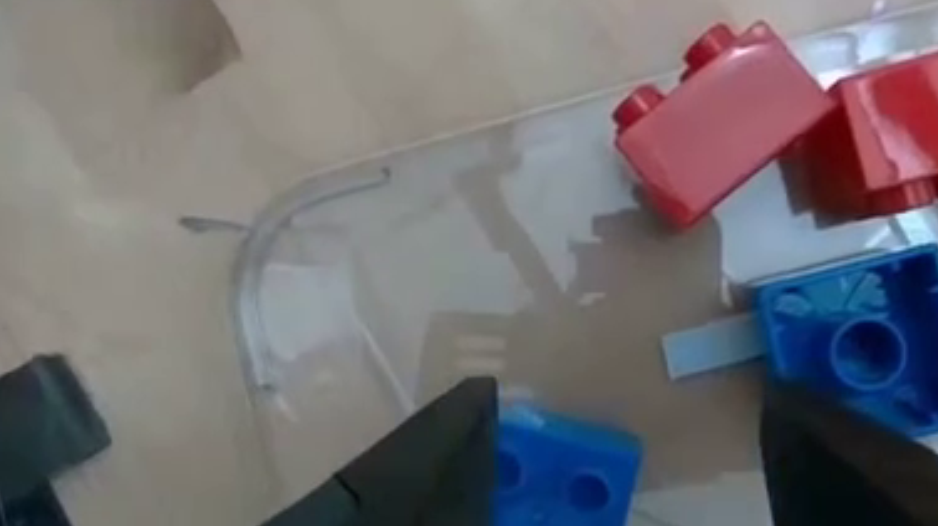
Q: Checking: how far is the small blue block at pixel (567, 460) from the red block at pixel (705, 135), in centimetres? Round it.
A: approx. 6 cm
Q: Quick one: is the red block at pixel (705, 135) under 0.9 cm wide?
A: no
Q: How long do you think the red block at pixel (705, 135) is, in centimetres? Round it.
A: approx. 3 cm
